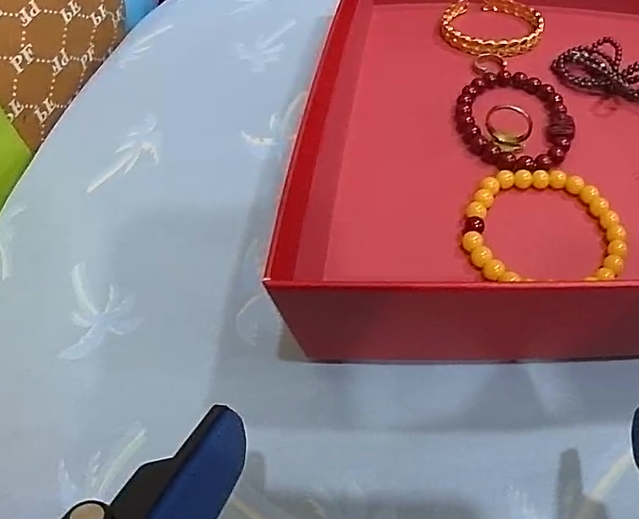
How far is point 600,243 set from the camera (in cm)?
17.4

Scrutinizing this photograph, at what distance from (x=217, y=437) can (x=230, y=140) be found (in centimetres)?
17.6

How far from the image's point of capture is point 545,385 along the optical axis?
152 millimetres

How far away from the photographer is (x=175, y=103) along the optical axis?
0.279m

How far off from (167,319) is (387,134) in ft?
0.407

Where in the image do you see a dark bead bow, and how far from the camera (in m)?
(602, 70), 0.217 m

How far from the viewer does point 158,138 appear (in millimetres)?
263

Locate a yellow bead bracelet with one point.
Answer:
(542,225)

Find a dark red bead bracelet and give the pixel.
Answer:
[515, 122]

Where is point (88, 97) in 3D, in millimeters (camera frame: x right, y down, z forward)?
(-157, -103, 308)

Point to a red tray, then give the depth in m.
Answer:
(602, 314), 0.125 m

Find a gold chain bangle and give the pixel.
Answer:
(490,22)

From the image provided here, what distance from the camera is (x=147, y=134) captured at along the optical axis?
26.8 centimetres

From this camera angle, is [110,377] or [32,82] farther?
[32,82]

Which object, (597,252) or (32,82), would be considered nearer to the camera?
(597,252)

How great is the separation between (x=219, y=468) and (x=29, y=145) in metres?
0.279

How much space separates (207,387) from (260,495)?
4.3 cm

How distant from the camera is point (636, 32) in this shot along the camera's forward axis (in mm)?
250

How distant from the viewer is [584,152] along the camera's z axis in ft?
0.665

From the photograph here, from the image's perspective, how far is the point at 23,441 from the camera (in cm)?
17.8

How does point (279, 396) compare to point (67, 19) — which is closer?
point (279, 396)

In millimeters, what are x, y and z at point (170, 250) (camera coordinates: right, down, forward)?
(-64, -4, 217)

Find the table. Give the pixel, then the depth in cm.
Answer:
(114, 234), 22.9 cm
